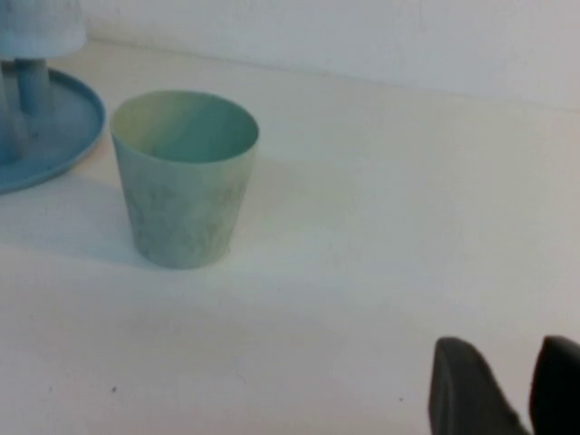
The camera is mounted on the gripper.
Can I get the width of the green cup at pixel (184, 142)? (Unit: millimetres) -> 69 mm
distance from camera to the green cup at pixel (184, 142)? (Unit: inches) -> 13.3 in
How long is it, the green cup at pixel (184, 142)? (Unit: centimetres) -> 10.3 cm
